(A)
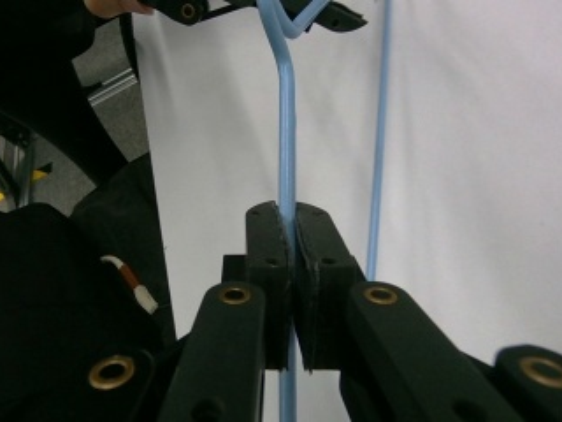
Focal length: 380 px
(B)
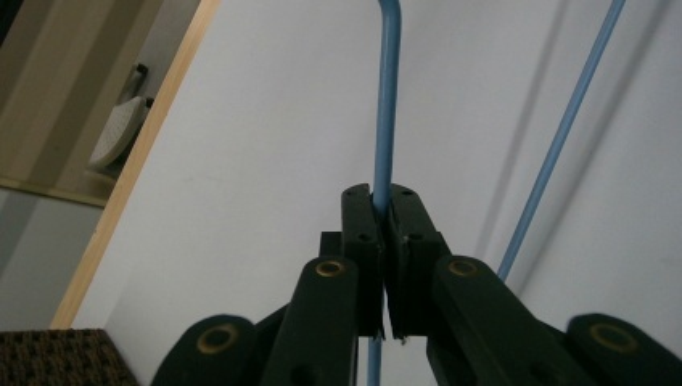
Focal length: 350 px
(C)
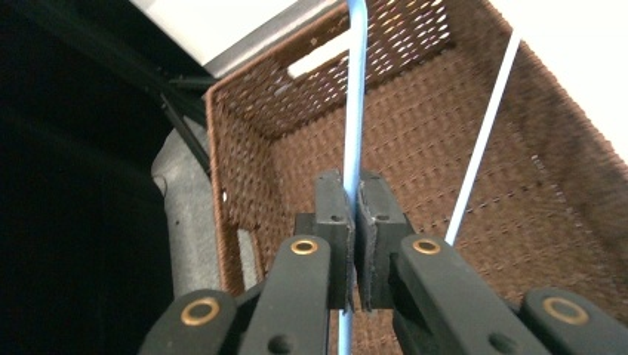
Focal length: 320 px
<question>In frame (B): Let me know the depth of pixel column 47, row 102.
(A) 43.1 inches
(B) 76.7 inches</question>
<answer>A</answer>
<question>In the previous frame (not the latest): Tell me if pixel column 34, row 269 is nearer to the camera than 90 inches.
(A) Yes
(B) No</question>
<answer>A</answer>
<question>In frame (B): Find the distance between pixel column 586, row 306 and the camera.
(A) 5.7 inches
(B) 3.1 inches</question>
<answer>A</answer>
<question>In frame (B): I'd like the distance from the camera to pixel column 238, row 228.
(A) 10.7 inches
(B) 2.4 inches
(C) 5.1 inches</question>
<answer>A</answer>
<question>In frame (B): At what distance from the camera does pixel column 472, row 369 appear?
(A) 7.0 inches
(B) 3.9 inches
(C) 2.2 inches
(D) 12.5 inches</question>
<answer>C</answer>
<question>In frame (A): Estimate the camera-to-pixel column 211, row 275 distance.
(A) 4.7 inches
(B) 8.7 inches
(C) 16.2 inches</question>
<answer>B</answer>
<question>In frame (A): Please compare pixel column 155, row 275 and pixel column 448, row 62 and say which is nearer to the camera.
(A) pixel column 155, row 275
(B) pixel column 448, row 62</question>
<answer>B</answer>
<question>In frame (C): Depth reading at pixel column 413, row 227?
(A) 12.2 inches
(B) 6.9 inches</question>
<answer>A</answer>
